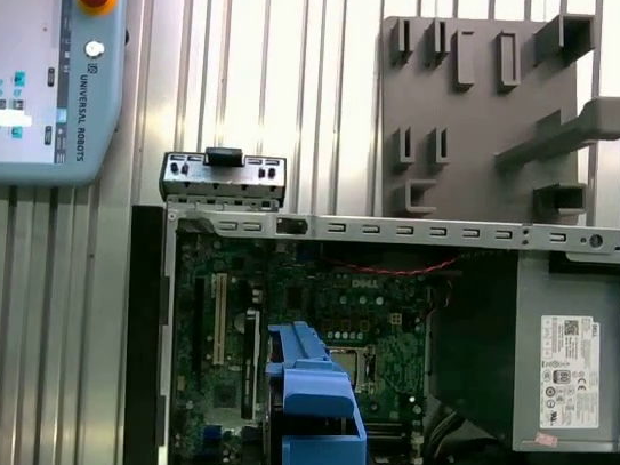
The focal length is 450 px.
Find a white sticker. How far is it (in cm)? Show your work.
Location: (570, 338)
Opposite edges: (570, 317), (570, 427)
Size in pixels = 427 - 317 = 110 px
True size ≈ 7.6 cm
Depth = focal length * true size / size in pixels = 450 * 7.6 / 110 = 31.1 cm
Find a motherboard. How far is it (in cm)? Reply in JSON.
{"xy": [238, 285], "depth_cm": 43.5}
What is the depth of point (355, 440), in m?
0.11
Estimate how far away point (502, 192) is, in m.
0.47
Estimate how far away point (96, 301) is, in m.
0.45
